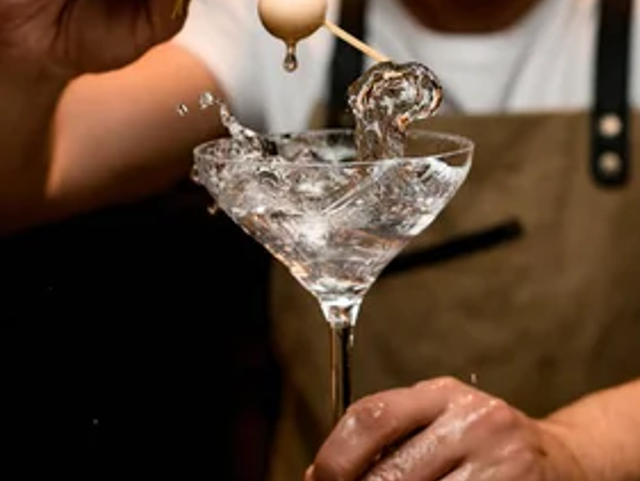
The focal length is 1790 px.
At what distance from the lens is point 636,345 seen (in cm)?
197

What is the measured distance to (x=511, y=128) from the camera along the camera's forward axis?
1964 millimetres

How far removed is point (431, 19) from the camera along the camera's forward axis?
6.68 feet

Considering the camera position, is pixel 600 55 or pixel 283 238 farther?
pixel 600 55

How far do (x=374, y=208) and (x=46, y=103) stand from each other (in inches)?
21.3

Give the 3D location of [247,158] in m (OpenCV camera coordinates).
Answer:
(-0.05, -0.06, 1.27)

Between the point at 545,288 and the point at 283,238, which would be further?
the point at 545,288

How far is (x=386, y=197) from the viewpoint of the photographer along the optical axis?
1.22 m

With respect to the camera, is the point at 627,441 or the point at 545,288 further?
the point at 545,288

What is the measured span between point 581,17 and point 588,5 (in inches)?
0.7

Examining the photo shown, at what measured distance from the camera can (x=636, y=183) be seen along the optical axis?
1969mm

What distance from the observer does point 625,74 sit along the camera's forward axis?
195 centimetres

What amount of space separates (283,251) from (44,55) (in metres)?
0.35

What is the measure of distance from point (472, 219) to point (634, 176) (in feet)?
0.61

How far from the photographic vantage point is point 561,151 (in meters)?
1.97

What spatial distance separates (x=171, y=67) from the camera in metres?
1.90

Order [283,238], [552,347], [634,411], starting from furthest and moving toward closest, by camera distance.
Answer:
[552,347]
[634,411]
[283,238]

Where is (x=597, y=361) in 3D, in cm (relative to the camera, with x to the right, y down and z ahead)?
(30, 13, 195)

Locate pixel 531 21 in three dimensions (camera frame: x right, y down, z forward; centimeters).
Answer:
(24, -25, 202)

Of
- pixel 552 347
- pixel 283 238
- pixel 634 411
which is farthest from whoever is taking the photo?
pixel 552 347

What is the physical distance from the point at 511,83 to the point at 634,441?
0.65 metres

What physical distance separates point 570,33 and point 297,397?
52 cm

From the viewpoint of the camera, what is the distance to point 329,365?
193cm
